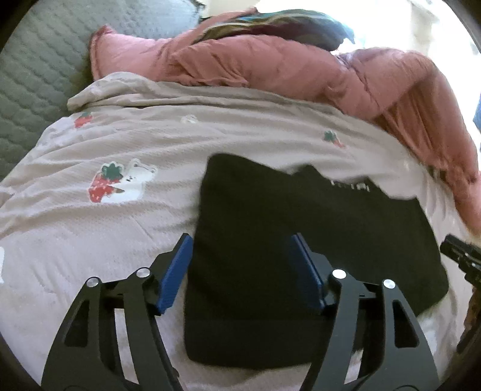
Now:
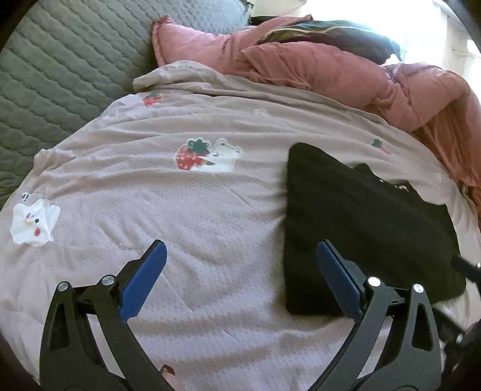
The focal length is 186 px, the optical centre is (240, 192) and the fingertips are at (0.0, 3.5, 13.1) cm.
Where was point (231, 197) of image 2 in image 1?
[136, 230]
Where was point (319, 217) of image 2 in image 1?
[234, 248]
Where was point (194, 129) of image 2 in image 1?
[114, 151]
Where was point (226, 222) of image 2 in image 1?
[127, 262]
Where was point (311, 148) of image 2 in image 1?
[232, 158]
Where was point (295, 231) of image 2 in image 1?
[200, 270]
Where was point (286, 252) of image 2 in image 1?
[187, 298]
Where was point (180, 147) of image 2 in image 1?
[95, 175]
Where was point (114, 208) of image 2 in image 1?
[40, 250]
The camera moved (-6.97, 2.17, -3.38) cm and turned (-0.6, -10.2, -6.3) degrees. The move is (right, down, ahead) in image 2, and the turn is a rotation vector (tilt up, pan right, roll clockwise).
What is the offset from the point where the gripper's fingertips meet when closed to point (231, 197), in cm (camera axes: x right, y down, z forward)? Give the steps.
Match in image 1: (136, 230)
Lens distortion: too large to triangulate
Depth ≈ 21.8 cm
Right of the camera = (x - centre x) · depth / focal length = (231 - 240) · 21.8 / 186 = -1.1 cm
Down from the camera = (y - centre y) · depth / focal length = (197 - 192) · 21.8 / 186 = 0.6 cm
From the fingertips = (right, down, depth) - fingertips = (-1.1, 0.6, 21.8) - (0.0, 3.5, 13.1) = (-1.1, -2.9, 8.7) cm
Between the fingers? no
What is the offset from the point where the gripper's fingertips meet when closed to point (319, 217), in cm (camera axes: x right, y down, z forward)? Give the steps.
Match in image 1: (234, 248)
Lens distortion: too large to triangulate
Depth ≈ 19.5 cm
Right of the camera ≈ 9.0 cm
Down from the camera ≈ 2.8 cm
From the fingertips = (right, down, depth) - fingertips = (9.0, 2.8, 19.5) - (0.0, 3.5, 13.1) = (9.0, -0.7, 6.4) cm
Between the fingers? no
